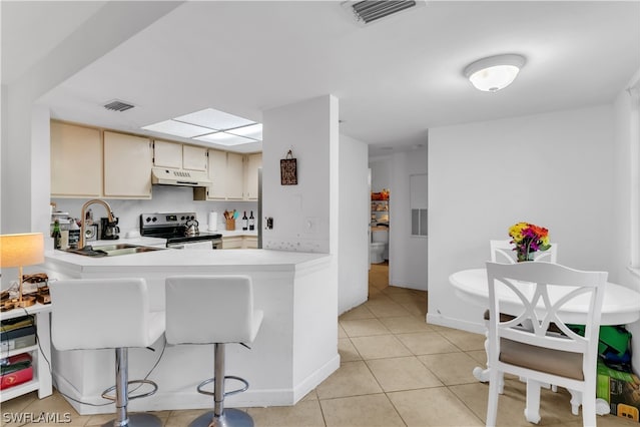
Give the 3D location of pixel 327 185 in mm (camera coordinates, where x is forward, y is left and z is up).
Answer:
(2594, -57, 223)

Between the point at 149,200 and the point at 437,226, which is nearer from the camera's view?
the point at 437,226

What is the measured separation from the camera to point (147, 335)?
1667 mm

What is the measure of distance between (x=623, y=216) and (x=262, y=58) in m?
2.89

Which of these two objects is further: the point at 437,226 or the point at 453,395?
the point at 437,226

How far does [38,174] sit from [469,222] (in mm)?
4090

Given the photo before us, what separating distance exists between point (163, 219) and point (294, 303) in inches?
122

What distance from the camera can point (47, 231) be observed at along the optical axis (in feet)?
9.18

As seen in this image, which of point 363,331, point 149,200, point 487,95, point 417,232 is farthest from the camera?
point 417,232

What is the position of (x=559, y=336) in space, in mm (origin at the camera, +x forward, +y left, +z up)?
(1967, -1465, -751)

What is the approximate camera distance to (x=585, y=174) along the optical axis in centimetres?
289

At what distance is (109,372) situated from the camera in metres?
2.12

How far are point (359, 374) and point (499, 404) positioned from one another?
981mm

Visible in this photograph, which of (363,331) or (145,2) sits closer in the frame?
(145,2)

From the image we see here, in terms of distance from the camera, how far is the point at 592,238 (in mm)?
2875

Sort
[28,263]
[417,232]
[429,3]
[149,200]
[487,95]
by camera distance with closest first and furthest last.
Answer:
[429,3]
[28,263]
[487,95]
[149,200]
[417,232]

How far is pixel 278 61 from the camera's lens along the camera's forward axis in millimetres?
1996

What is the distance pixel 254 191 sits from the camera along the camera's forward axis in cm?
520

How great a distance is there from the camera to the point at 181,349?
212cm

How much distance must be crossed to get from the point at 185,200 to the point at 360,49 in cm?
374

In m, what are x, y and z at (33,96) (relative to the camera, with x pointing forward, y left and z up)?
(2.69, 2.39, 0.97)

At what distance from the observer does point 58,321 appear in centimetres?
159

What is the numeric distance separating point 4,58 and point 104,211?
1.82 meters
